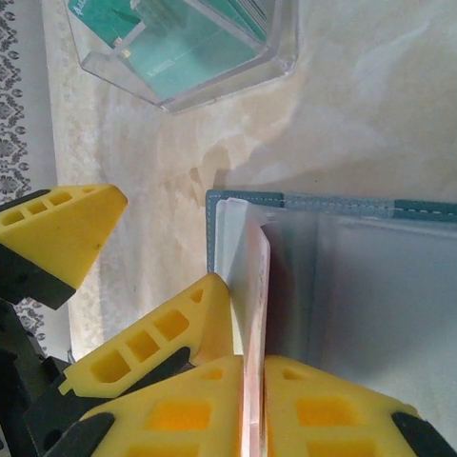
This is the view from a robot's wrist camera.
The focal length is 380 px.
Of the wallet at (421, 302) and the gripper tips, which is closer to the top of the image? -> The wallet at (421, 302).
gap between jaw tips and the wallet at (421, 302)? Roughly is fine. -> 0.04 m.
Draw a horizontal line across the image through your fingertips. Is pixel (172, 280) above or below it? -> Above.
